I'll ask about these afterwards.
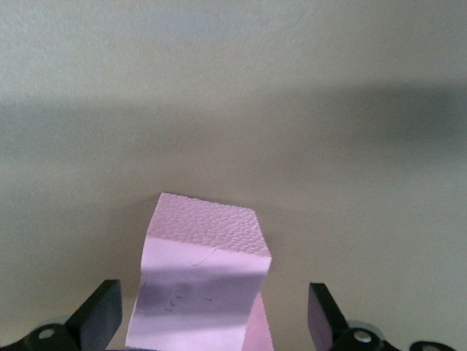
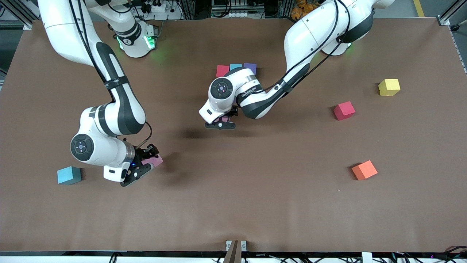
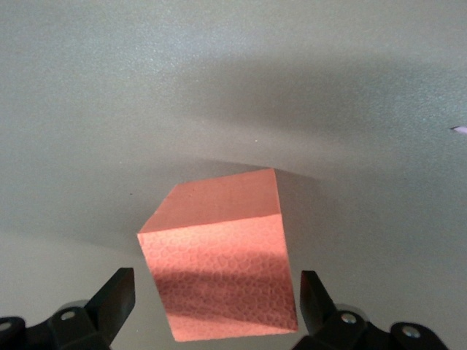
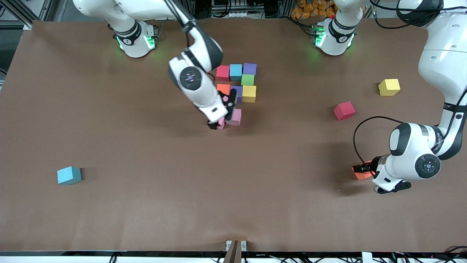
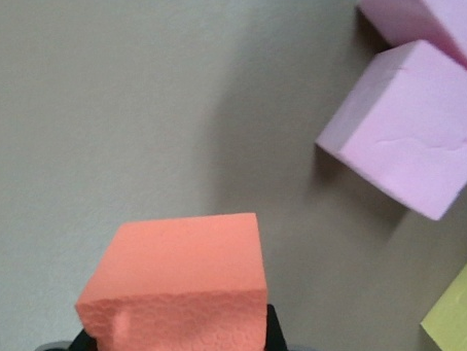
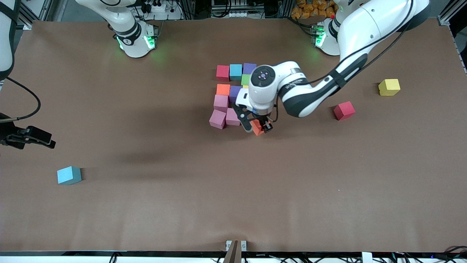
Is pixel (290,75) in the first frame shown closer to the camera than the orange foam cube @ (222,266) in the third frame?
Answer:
no
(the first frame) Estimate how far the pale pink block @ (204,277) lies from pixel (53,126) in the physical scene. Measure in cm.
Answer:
~11.8 centimeters
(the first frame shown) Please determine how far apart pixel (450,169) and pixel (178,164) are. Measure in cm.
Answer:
~17.4 centimeters
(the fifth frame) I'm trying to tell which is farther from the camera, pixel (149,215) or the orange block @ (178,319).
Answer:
pixel (149,215)
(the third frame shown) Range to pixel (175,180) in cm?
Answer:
~17.2 centimeters
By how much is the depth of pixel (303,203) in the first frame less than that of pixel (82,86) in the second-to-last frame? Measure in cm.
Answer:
4.1 centimeters
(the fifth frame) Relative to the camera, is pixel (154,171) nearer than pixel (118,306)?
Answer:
no
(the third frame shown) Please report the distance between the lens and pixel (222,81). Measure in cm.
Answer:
~15.1 centimeters
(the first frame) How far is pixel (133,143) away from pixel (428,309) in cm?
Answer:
~24.6 centimeters
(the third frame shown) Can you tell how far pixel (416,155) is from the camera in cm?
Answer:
~15.6 centimeters
